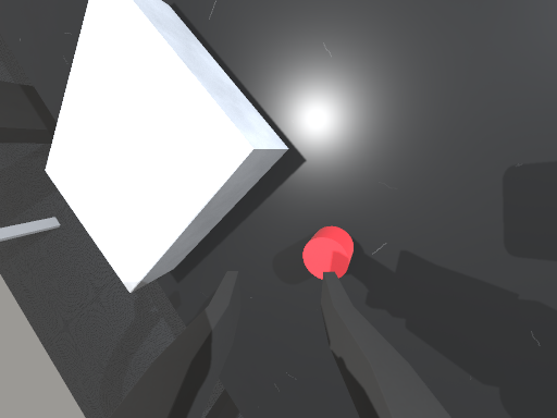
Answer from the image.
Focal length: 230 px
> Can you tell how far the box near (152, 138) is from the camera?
around 6.5 inches
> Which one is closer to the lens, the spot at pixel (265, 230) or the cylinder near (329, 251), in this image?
the cylinder near (329, 251)
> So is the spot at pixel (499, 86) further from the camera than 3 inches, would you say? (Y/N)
Y
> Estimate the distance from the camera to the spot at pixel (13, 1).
around 11.4 inches
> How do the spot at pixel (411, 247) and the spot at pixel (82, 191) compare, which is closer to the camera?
the spot at pixel (411, 247)
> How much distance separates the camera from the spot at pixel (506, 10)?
around 4.5 inches
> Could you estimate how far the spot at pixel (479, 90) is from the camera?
around 5.0 inches
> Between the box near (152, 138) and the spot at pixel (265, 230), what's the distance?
around 4.5 inches
